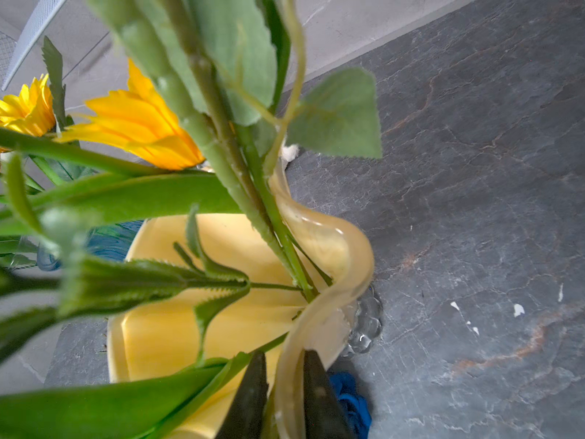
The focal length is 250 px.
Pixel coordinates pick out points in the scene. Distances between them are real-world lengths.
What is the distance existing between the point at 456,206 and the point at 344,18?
12.60 inches

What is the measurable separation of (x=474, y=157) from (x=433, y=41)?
18.8cm

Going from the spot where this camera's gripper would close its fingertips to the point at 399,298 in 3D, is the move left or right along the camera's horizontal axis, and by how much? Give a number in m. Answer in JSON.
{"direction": "right", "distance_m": 0.119}

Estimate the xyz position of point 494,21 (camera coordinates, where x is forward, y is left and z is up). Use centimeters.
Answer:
(32.3, -26.2, 23.9)

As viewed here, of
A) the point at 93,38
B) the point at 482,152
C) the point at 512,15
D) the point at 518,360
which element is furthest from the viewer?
the point at 93,38

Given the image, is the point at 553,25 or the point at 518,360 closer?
the point at 518,360

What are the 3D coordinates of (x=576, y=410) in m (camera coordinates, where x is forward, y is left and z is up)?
(0.193, -0.219, -0.137)

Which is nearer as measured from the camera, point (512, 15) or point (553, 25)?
point (553, 25)

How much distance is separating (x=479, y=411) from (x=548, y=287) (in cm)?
11.9

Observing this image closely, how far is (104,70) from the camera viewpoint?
0.492 metres

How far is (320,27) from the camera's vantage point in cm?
40.3

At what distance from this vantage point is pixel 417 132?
326 millimetres

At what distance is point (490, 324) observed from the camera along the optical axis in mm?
232

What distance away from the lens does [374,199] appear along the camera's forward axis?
324mm

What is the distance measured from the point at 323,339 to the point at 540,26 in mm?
428

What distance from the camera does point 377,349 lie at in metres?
0.268

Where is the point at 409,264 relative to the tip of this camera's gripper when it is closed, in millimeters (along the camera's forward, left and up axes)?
(185, -134, 3)

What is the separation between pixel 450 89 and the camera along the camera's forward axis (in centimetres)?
32.3

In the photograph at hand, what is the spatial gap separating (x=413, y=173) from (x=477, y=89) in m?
0.123

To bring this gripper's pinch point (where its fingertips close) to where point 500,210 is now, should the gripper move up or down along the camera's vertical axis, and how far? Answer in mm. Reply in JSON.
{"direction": "up", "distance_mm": 59}

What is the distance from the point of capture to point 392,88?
36.6cm

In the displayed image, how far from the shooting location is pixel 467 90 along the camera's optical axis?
0.312m

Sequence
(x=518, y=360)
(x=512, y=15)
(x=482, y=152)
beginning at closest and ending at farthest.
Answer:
1. (x=518, y=360)
2. (x=482, y=152)
3. (x=512, y=15)

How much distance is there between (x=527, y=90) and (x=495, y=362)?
273mm

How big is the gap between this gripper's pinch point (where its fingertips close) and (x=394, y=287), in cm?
22.0

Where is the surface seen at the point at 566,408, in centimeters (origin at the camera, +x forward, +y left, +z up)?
(19.6, -21.4, -13.8)

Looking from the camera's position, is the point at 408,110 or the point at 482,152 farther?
the point at 408,110
